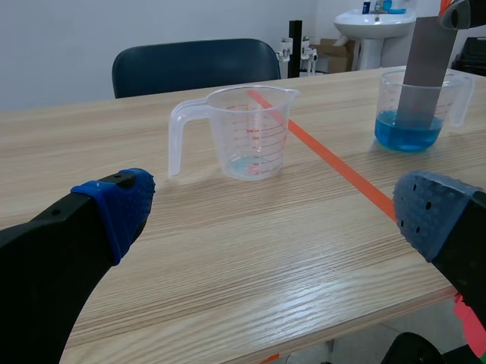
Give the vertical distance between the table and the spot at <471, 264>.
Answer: About 4.6 inches.
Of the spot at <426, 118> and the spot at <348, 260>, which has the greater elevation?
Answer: The spot at <426, 118>.
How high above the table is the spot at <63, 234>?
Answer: About 5.2 inches.
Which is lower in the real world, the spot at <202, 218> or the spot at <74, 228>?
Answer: The spot at <202, 218>.
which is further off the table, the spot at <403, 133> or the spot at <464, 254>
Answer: The spot at <464, 254>.
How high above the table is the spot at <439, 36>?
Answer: About 5.2 inches.
